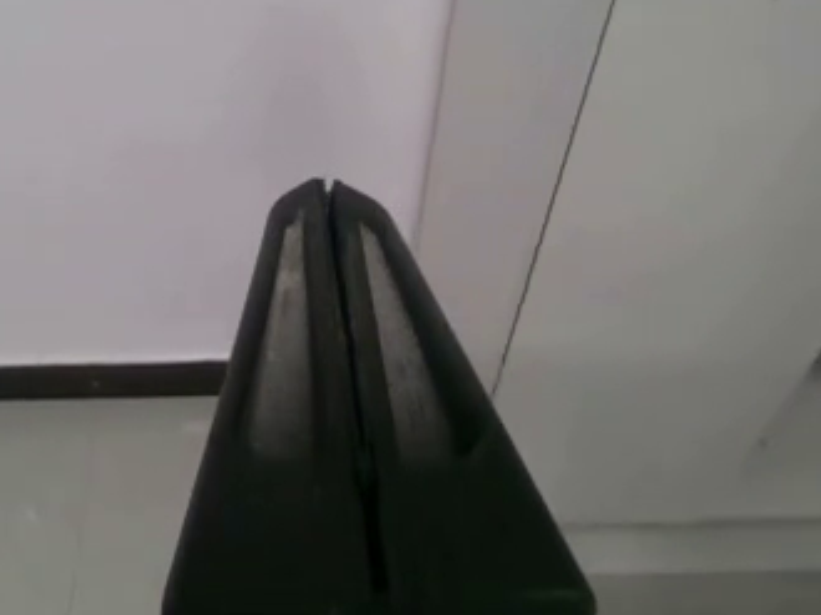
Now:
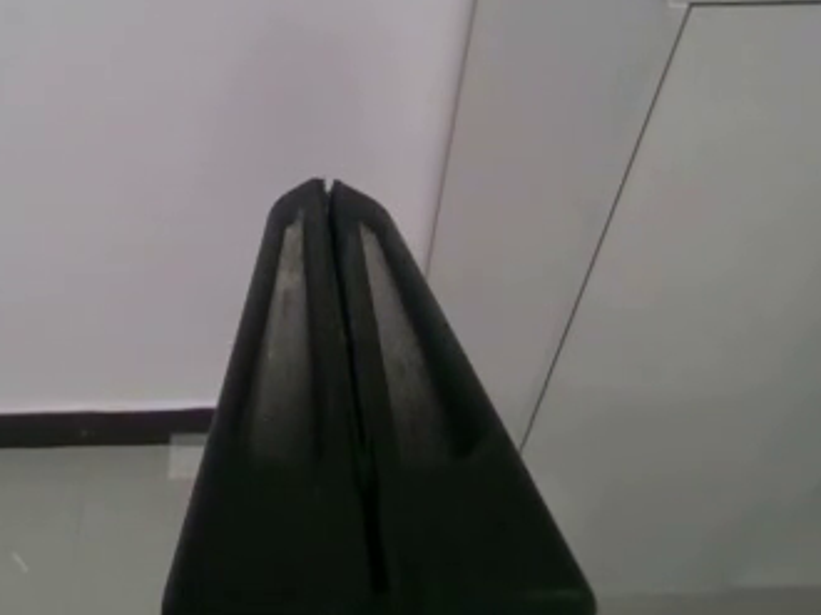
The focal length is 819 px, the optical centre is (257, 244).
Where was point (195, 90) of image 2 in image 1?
[199, 46]
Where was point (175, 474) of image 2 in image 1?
[181, 428]
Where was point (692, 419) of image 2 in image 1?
[658, 339]
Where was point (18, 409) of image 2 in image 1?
[32, 362]
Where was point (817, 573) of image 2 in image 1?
[787, 506]
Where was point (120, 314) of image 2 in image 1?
[129, 267]
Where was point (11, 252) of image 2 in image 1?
[27, 205]
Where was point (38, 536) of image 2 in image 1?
[52, 480]
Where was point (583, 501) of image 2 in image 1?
[561, 424]
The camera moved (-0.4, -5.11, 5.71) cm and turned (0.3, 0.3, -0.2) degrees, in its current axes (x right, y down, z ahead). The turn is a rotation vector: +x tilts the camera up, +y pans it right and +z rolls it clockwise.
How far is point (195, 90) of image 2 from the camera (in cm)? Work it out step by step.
In image 1: (199, 46)
Lens distortion: small
Without the rotation = (199, 46) rotated by (-0.3, -0.3, 0.2) degrees = (195, 50)
Parallax in y = 50 - 90 = -40 px
Pixels from centre = 50 - 244 = -194 px
Depth = (focal length × move down - pixels from centre × move ahead) / parallax = (819 × (-5.11) - (-194) × 5.71) / (-40) = (-4185.09 - (-1107.74)) / (-40) = -3077.35 / (-40) = 76.9 cm
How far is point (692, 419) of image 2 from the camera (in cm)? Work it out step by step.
In image 1: (658, 339)
Lens distortion: small
Without the rotation = (658, 339) rotated by (-0.3, -0.3, 0.2) degrees = (653, 344)
Parallax in y = 344 - 419 = -75 px
Pixels from centre = 344 - 244 = 100 px
Depth = (focal length × move down - pixels from centre × move ahead) / parallax = (819 × (-5.11) - 100 × 5.71) / (-75) = (-4185.09 - 571) / (-75) = -4756.09 / (-75) = 63.4 cm
